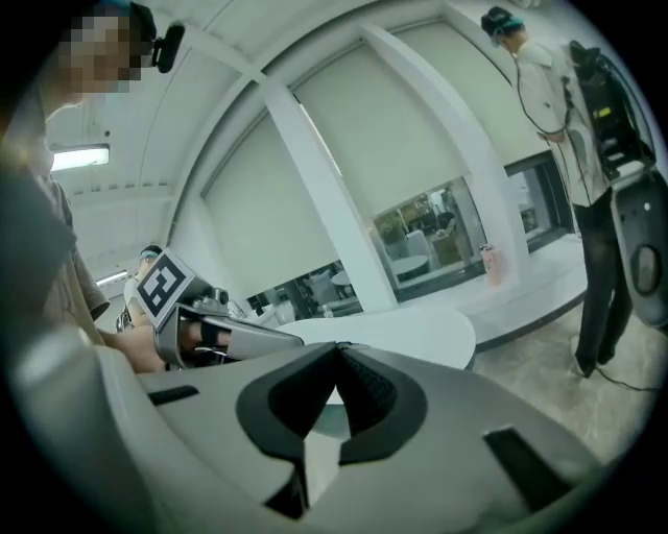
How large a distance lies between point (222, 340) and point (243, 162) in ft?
5.86

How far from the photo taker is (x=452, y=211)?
3.323 feet

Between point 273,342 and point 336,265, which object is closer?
point 273,342

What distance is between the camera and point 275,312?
1.38 metres

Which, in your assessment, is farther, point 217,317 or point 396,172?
point 396,172

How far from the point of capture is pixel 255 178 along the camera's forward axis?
1.27 m

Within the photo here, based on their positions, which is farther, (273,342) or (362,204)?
(362,204)

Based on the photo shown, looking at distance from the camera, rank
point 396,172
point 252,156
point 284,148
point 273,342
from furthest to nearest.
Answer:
point 252,156, point 284,148, point 396,172, point 273,342

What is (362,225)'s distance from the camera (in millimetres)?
1001

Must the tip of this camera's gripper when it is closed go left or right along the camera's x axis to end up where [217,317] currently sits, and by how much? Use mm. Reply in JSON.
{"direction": "left", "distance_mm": 117}

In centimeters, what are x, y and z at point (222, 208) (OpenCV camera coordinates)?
(-132.4, -66.1, 155.3)

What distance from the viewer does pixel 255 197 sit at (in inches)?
52.22

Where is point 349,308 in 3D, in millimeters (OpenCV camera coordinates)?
(109, 391, 1400)

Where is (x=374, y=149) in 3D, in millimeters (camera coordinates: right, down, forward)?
(244, -760, 897)

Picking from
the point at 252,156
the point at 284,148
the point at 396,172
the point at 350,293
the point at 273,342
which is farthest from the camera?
the point at 350,293

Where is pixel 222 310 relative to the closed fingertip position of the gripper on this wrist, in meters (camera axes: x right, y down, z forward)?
(-0.135, 0.003, 0.062)

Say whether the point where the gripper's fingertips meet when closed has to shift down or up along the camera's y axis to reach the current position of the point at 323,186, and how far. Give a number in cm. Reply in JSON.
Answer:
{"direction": "up", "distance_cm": 56.0}

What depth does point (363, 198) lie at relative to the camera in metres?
1.01

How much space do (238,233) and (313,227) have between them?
3.127 feet

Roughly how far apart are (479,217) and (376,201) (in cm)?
79.5

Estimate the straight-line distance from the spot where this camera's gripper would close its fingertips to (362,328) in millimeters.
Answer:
1000

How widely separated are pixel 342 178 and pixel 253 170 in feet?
2.98

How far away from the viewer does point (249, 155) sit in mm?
1232

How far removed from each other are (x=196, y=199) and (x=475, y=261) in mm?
3116

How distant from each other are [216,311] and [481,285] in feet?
4.22

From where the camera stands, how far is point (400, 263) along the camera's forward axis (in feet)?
4.20

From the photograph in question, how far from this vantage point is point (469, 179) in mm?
791
